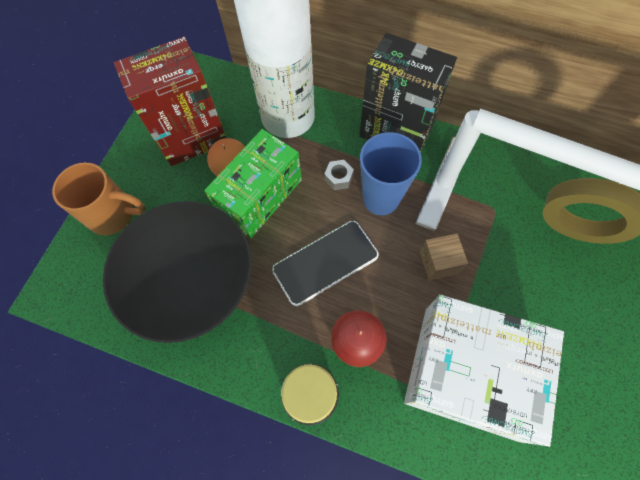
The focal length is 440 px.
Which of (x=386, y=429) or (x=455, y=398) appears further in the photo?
(x=386, y=429)

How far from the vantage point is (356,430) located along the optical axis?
55.0 cm

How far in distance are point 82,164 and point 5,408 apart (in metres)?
1.294

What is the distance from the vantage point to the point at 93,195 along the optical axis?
0.664m

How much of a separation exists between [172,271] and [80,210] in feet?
0.465

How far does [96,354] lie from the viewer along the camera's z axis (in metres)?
1.513

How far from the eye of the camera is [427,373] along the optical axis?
1.620 feet

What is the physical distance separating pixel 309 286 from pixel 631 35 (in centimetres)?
61.0

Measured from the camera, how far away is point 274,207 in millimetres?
652

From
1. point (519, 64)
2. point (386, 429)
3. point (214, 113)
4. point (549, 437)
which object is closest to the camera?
point (549, 437)

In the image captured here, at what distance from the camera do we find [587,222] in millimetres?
592

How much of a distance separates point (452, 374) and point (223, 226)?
0.349 m

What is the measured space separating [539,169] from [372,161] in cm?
27.3

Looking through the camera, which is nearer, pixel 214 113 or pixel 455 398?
pixel 455 398

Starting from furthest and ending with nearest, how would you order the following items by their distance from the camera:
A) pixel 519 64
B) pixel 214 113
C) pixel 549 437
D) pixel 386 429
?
1. pixel 519 64
2. pixel 214 113
3. pixel 386 429
4. pixel 549 437

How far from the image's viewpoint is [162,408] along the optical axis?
1.445m

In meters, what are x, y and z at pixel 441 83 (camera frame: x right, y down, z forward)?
(0.151, -0.195, 0.549)

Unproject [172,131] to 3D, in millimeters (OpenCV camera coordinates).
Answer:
(-210, -154, 628)

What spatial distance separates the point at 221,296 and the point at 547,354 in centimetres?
41.1

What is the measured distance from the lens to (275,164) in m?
0.600

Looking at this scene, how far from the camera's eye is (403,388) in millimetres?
567

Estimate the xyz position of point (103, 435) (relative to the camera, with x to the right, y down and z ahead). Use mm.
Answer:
(-696, 628, 1419)

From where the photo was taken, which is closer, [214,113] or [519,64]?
[214,113]
